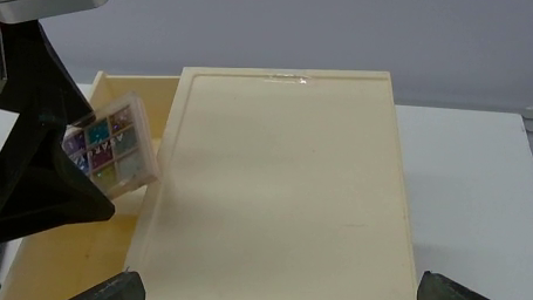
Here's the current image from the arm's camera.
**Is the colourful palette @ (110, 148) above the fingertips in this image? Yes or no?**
Yes.

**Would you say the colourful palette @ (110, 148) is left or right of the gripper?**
The answer is left.

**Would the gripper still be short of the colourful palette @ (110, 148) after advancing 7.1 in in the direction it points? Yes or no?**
No

